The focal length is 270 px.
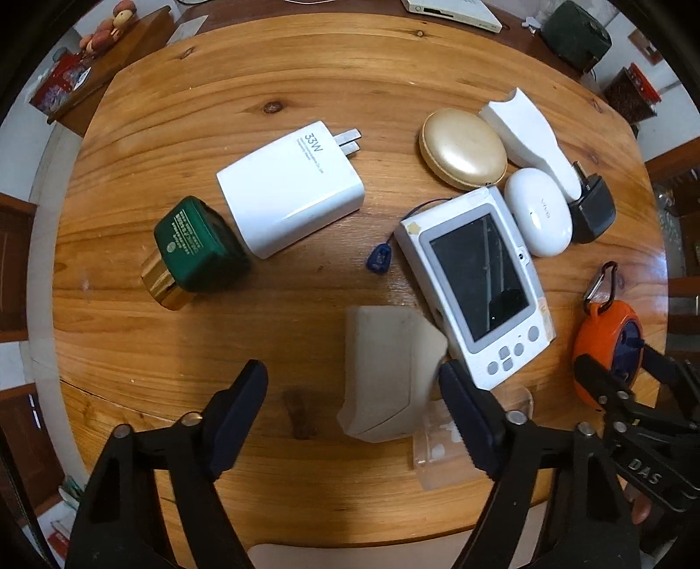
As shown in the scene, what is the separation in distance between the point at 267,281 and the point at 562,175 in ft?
0.624

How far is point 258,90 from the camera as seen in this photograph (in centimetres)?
13.2

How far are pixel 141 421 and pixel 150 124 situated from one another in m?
0.210

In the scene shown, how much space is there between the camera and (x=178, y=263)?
90mm

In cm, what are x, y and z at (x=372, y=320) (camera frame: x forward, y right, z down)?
(10.7, 0.8, 1.1)

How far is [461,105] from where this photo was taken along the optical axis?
138mm

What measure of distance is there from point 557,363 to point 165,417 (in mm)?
254

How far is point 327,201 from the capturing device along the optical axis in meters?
0.106

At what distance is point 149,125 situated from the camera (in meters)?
0.127

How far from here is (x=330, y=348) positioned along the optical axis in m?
0.130

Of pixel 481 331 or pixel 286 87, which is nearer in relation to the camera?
pixel 481 331

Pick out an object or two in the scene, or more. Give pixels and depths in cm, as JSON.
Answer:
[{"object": "beige block", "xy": [385, 372], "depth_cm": 10.5}, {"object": "handheld", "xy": [477, 284], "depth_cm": 10.8}]

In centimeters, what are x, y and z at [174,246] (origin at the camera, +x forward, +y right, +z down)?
(9.0, -7.0, -1.8)

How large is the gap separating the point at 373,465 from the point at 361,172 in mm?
161

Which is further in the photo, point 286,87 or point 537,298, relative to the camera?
point 286,87

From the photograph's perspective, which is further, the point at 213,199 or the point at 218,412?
the point at 213,199

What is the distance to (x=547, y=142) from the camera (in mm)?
119

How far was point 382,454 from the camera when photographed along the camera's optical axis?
0.423 ft
